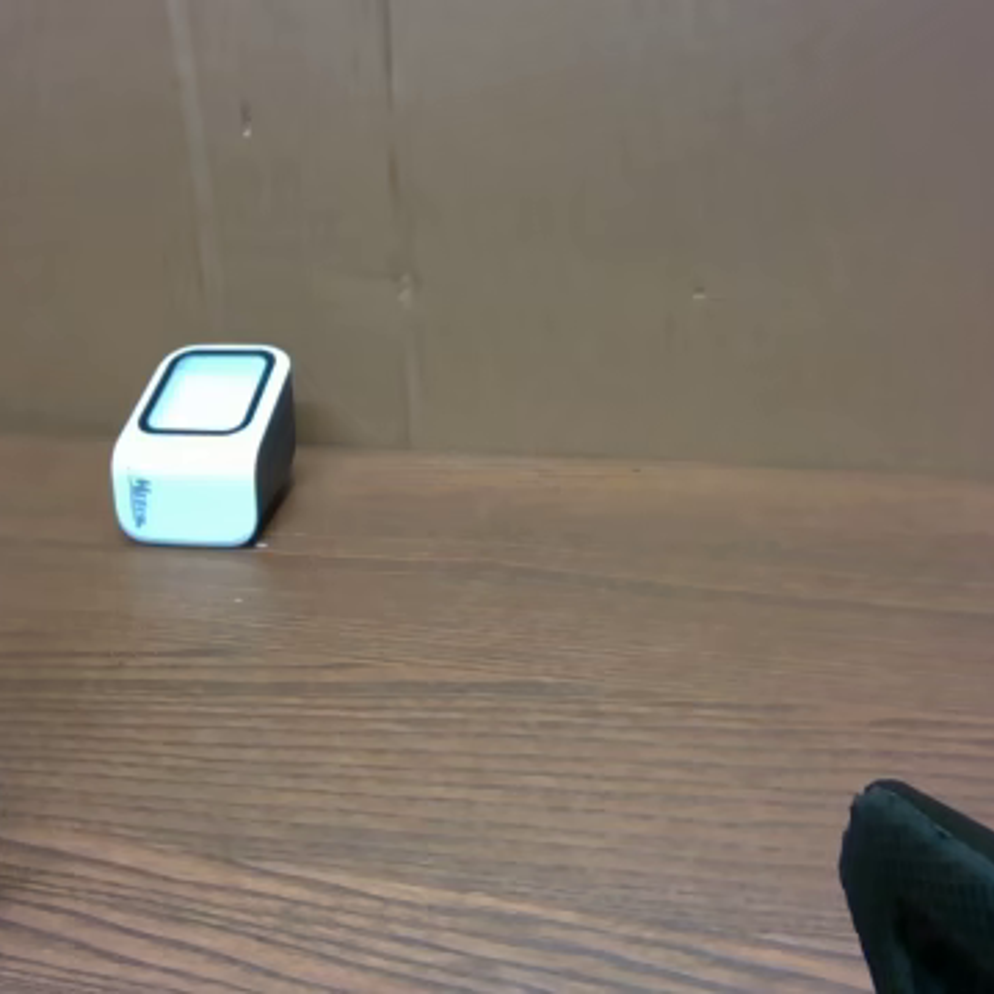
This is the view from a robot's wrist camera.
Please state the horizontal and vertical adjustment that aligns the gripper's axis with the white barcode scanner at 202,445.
Left 12.7 centimetres, down 11.7 centimetres.
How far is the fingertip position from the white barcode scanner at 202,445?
Roughly 44.0 centimetres.
